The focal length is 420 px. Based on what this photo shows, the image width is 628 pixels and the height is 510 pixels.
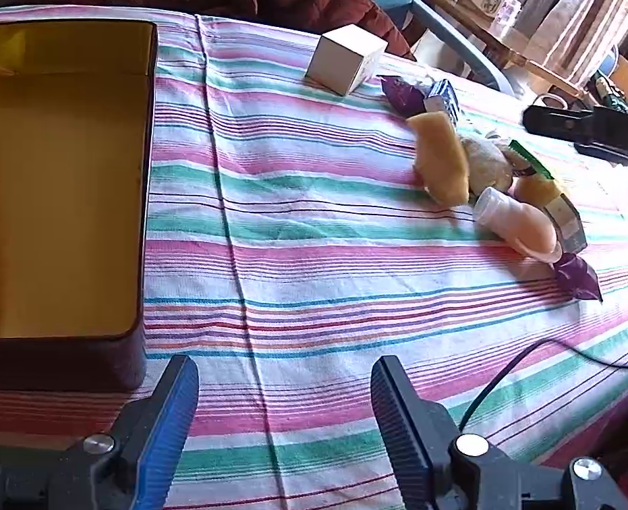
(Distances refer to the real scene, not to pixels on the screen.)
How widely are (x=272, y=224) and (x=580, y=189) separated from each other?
0.55 m

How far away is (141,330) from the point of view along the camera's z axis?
5.55 inches

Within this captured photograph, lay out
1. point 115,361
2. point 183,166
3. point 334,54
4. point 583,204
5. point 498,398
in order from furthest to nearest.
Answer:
1. point 583,204
2. point 334,54
3. point 183,166
4. point 498,398
5. point 115,361

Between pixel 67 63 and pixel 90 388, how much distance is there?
0.28 m

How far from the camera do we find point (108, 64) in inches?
11.53

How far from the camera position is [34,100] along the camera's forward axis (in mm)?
258

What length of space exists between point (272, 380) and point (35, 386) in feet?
0.37

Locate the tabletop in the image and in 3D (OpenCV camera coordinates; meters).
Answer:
(293, 268), at (-0.012, 0.008, 0.246)

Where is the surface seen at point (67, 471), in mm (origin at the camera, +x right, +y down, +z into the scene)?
(-46, 42, 61)

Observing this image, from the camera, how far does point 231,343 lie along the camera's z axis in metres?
0.20

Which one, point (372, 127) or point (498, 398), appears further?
point (372, 127)

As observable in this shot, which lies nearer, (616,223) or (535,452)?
(535,452)

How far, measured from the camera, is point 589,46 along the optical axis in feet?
4.50

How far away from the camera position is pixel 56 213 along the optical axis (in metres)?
0.21

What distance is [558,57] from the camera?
4.819 feet

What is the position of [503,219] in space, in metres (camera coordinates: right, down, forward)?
(0.169, -0.031, 0.340)

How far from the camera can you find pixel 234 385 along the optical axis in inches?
7.36

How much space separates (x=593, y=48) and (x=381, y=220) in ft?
6.12
